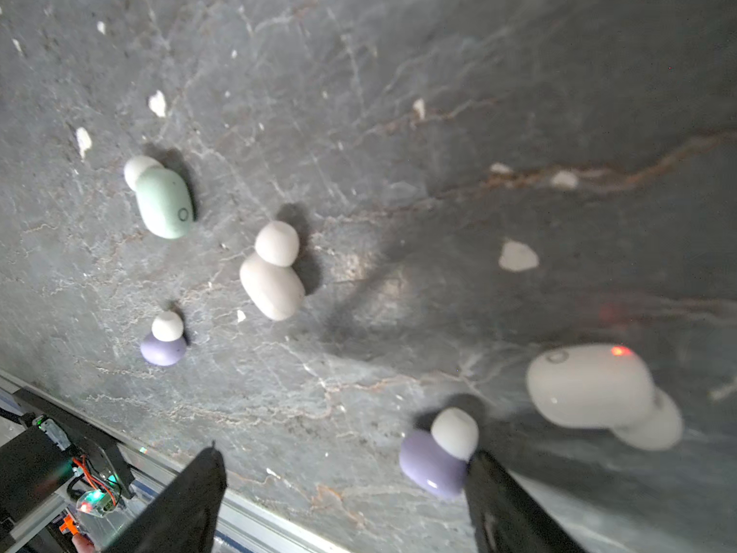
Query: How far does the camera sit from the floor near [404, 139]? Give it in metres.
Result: About 0.075 m
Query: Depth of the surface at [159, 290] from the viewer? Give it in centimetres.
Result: About 14.2 cm
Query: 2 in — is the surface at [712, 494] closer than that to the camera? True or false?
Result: False
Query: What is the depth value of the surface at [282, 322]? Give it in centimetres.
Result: About 11.6 cm
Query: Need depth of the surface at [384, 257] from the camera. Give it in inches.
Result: About 3.5 in
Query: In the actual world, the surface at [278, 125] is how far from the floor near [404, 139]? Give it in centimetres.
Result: About 3.5 cm
